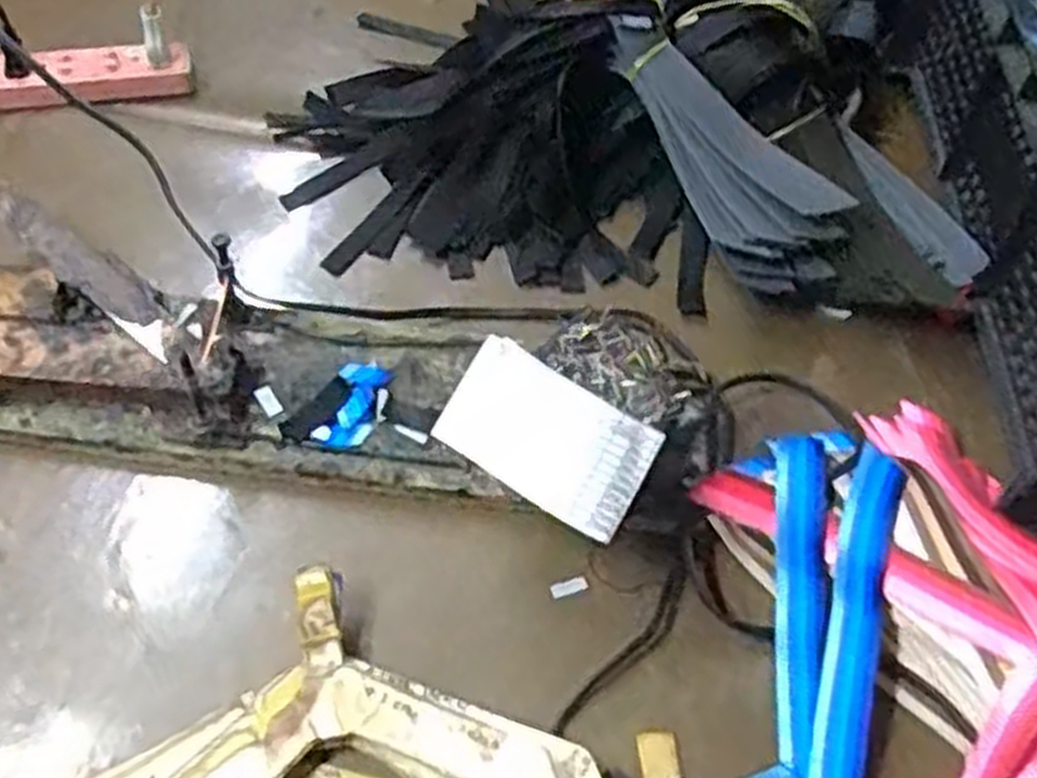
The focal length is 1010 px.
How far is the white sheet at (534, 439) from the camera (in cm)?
49.6
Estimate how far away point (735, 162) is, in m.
0.63
